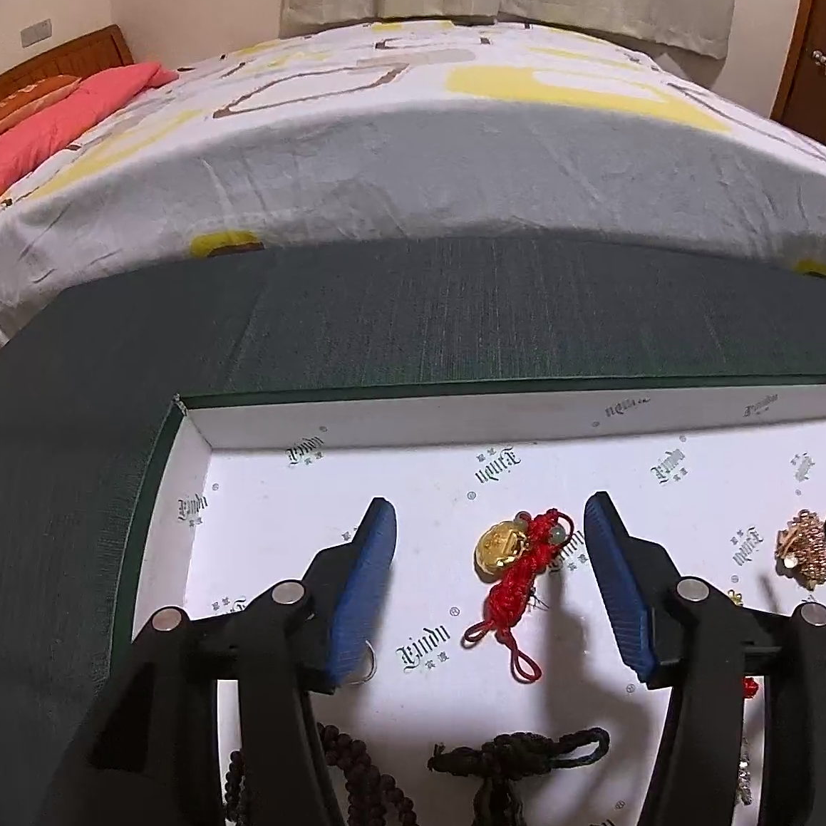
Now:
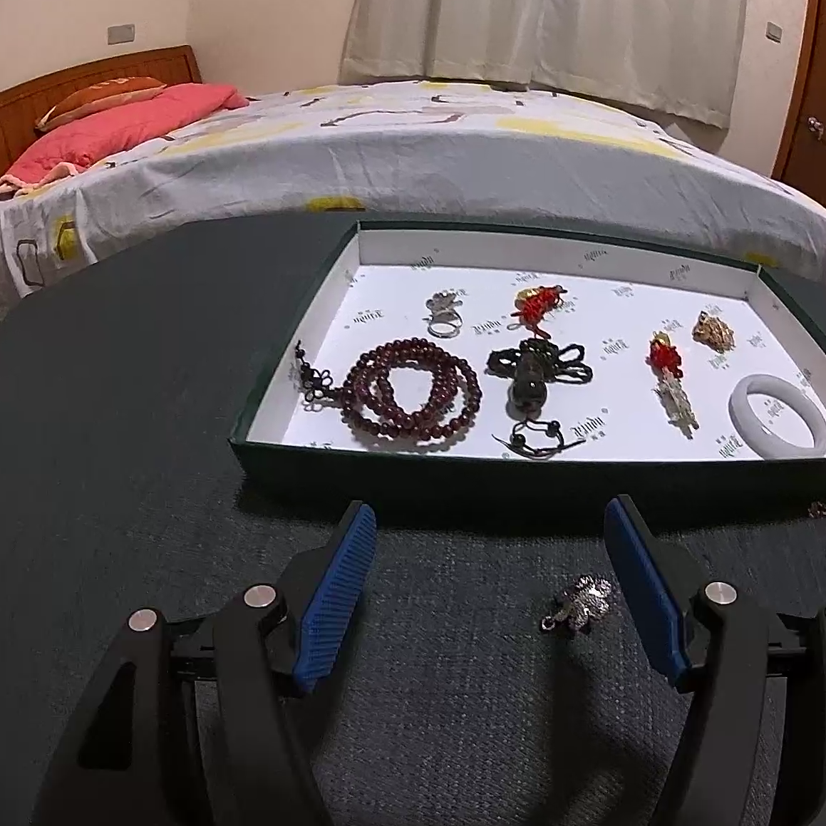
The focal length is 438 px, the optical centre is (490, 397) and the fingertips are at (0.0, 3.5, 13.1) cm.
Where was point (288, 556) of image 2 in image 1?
out of view
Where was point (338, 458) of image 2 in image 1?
out of view
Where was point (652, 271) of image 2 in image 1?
[718, 411]
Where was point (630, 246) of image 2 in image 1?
[680, 386]
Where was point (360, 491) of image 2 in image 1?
out of view
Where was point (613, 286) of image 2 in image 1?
[653, 455]
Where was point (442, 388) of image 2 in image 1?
out of view
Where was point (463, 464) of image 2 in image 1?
out of view
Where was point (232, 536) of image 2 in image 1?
out of view
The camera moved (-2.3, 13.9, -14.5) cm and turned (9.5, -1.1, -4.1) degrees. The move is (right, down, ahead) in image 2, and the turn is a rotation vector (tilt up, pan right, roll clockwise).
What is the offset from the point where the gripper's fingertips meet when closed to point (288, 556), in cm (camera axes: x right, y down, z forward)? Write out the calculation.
Same point in image 1: out of view, so can't triangulate
Estimated depth ≈ 14.1 cm
Right of the camera ≈ -7.4 cm
Down from the camera ≈ 5.8 cm
From the fingertips = (right, down, depth) − fingertips = (-7.4, 5.8, 14.1) − (0.0, 3.5, 13.1) = (-7.4, 2.3, 1.0) cm
If I closed now, would that point be between the fingertips? no
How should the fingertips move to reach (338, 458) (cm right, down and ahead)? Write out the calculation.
Same point in image 1: out of view, so can't triangulate
Estimated depth ≈ 13.6 cm
Right of the camera ≈ -5.0 cm
Down from the camera ≈ 2.0 cm
From the fingertips = (right, down, depth) − fingertips = (-5.0, 2.0, 13.6) − (0.0, 3.5, 13.1) = (-5.0, -1.5, 0.5) cm
If I closed now, would that point be between the fingertips? maybe
